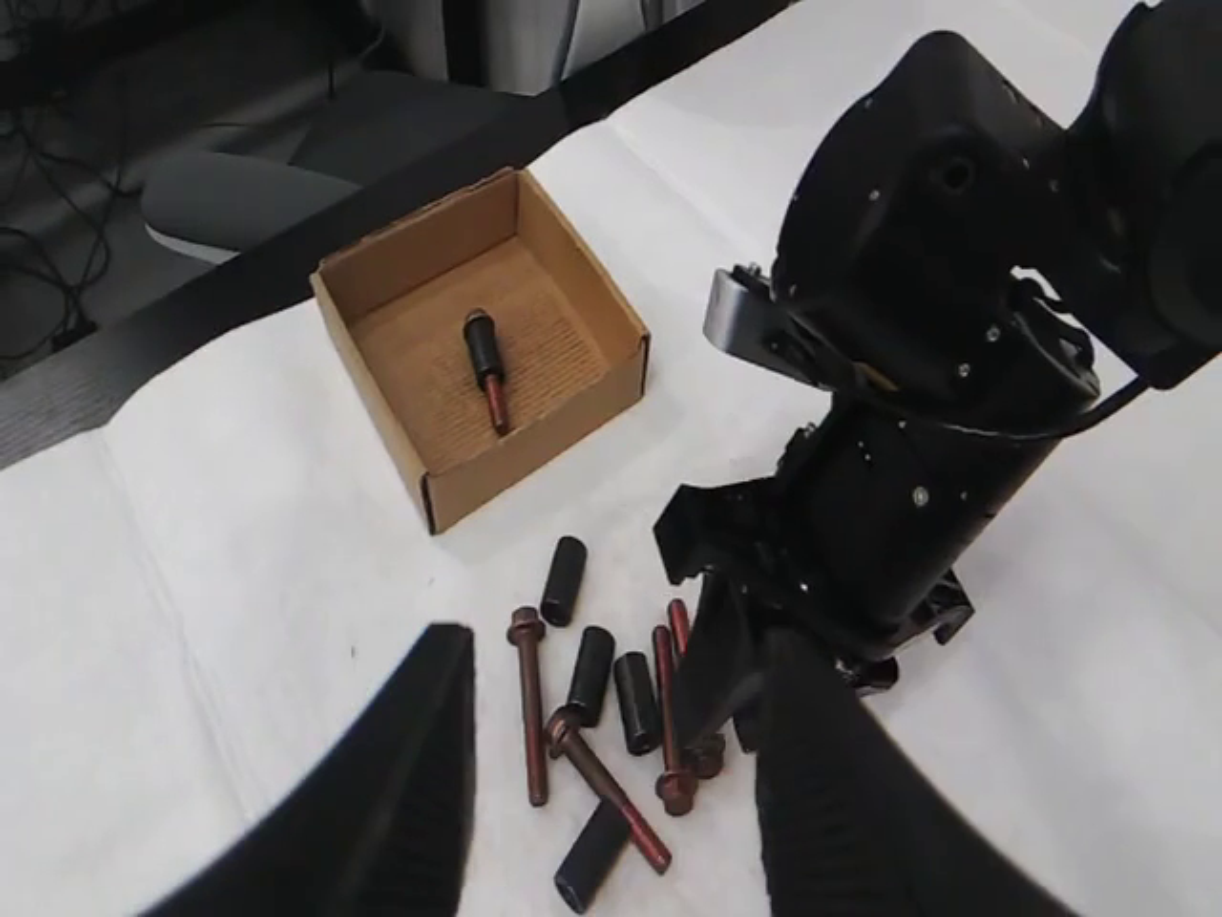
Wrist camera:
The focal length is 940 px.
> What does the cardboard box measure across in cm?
14.4
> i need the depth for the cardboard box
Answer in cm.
57.4
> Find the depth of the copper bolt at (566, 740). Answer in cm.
37.3
